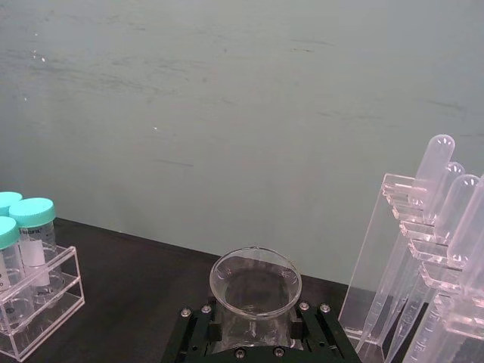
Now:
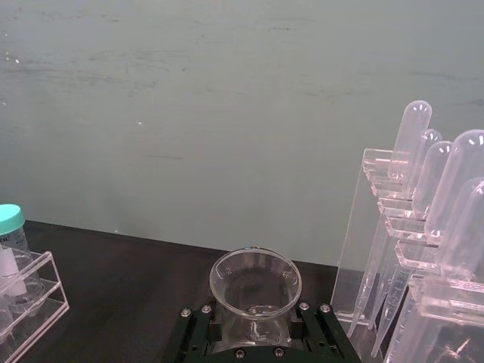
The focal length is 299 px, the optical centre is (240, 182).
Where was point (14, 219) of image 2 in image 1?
[47, 213]
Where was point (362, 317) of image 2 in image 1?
[370, 336]
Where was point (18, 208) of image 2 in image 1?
[51, 202]
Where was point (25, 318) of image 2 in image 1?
[45, 309]
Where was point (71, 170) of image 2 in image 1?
[83, 168]
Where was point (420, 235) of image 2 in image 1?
[441, 258]
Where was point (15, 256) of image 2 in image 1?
[43, 248]
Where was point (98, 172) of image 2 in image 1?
[109, 173]
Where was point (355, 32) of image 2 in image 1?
[372, 59]
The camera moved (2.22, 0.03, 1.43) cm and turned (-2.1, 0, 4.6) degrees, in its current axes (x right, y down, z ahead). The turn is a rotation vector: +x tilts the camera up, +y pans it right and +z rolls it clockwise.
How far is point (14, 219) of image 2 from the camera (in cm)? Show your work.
In image 1: (47, 213)
Lens distortion: small
Without the rotation = (47, 213) rotated by (2.1, 0, -4.6) degrees = (50, 217)
Shift in x = 50 - 14 = 36 px
Pixels from centre = 50 - 240 = -190 px
Depth = (focal length · move right - pixels from centre · move ahead) / shift = (299 · 2.22 - (-190) · 1.43) / 36 = (663.78 - (-271.7)) / 36 = 935.48 / 36 = 26.0 cm
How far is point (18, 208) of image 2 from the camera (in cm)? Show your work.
In image 1: (51, 202)
Lens distortion: small
Without the rotation = (51, 202) rotated by (2.1, 0, -4.6) degrees = (53, 206)
Shift in x = 53 - 18 = 35 px
Pixels from centre = 53 - 240 = -187 px
Depth = (focal length · move right - pixels from centre · move ahead) / shift = (299 · 2.22 - (-187) · 1.43) / 35 = (663.78 - (-267.41)) / 35 = 931.19 / 35 = 26.6 cm
